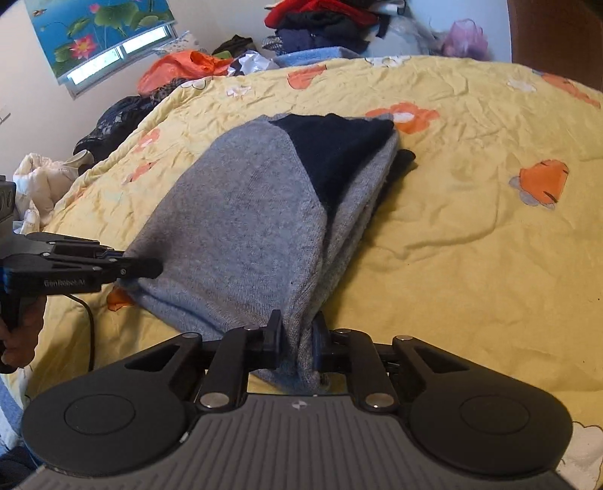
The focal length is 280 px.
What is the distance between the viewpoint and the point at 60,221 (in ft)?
1.48

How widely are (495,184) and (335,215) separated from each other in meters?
0.15

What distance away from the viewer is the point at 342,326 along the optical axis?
0.16m

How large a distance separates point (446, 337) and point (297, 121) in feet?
0.92

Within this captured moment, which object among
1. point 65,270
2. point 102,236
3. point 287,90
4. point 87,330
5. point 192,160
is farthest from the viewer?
point 287,90

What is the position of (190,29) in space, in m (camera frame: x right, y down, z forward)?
(-1.030, -2.112, 1.876)

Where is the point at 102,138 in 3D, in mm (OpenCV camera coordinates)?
(-714, -414, 775)

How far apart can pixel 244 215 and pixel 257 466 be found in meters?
0.18

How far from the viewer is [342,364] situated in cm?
8.7

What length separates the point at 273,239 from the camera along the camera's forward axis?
7.33 inches

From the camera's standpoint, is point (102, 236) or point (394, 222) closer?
point (394, 222)

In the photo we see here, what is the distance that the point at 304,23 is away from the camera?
1204mm

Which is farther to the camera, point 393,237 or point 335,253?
point 393,237

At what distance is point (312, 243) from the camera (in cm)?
15.7

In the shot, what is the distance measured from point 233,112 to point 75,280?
0.44m

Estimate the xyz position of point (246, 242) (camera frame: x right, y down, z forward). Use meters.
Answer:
(-0.037, -0.007, 0.196)

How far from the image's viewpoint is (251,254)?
189mm

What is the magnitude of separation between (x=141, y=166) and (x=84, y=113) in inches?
72.80

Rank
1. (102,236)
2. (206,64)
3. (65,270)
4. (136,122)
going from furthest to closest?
(206,64), (136,122), (102,236), (65,270)

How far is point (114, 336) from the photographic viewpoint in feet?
0.67

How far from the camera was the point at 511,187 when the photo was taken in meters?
0.18

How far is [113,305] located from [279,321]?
0.21 meters

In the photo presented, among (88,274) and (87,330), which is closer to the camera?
(88,274)
